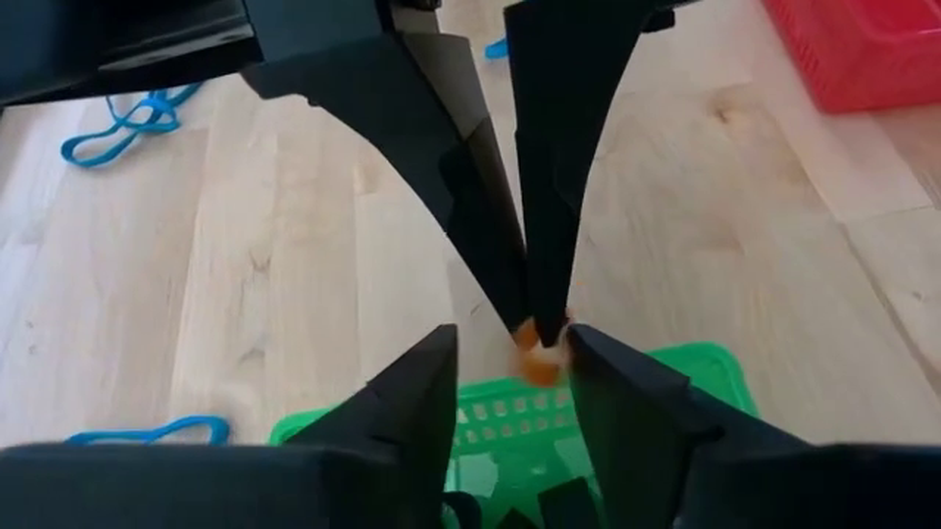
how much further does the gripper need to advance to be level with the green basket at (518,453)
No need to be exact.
approx. 2 in
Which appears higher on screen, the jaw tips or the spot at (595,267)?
the spot at (595,267)
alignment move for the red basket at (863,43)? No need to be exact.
right by 7 in, up by 3 in
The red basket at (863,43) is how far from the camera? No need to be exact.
approx. 8 in
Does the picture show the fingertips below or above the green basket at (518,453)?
above
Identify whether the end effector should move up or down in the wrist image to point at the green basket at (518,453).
down
